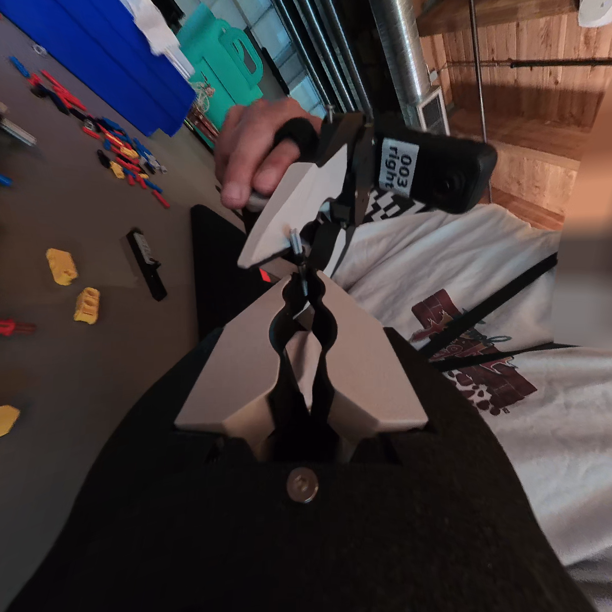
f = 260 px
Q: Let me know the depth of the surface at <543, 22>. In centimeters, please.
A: 233.2 cm
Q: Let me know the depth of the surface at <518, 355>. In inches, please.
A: 10.7 in
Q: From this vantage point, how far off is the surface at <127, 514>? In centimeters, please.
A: 4.6 cm
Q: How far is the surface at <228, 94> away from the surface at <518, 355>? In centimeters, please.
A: 137.5 cm
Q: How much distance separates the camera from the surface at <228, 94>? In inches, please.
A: 43.1 in
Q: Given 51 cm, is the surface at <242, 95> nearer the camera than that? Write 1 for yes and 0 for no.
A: 0
